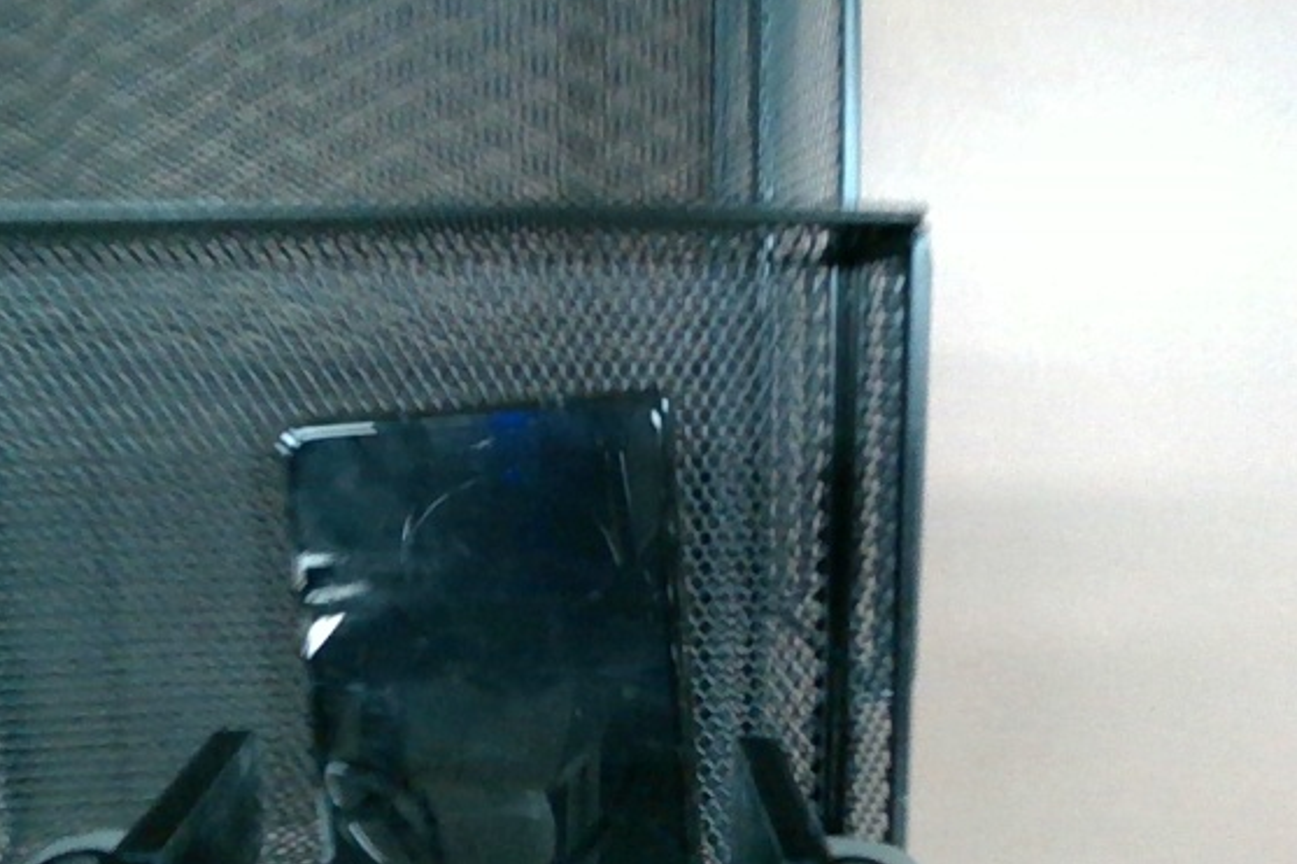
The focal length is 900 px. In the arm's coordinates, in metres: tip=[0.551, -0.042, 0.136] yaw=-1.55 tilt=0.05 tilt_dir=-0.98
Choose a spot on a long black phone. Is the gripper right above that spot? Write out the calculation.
Long black phone: at (487, 646)
Going straight down, the gripper lands at: (502, 764)
Error right in the image ≈ -0.002 m
Error up in the image ≈ 0.022 m
Image right, in the arm's axes = (cos(yaw), sin(yaw)) = (cos(-1.55), sin(-1.55)) = (0.021, -1.000)
Image up, in the arm's axes = (-sin(yaw), cos(yaw)) = (1.000, 0.021)
Move = error right × image right + error up × image up = -0.002 × (0.021, -1.000) + 0.022 × (1.000, 0.021) = (0.022, 0.002) m
New position = tip + move = (0.551, -0.042) + (0.022, 0.002) = (0.573, -0.040) m
Length of the move = √(0.022² + 0.002²) = 0.022 m
Lined up (within 0.02 m)? 0.022 ≥ 0.02, so no
